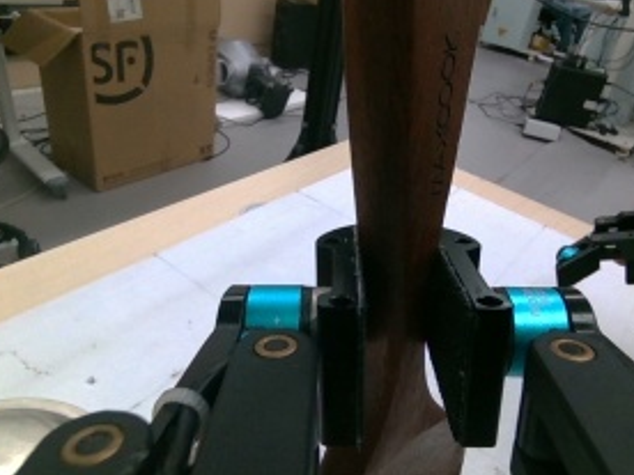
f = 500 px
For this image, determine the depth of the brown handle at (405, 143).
Around 0.077 meters.
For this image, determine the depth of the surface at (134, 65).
Around 1.640 meters.
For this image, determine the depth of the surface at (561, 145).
Around 2.884 meters.
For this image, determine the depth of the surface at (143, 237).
Around 0.514 meters.
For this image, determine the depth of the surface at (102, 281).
Around 0.431 meters.
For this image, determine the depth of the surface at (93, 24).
Around 1.480 meters.
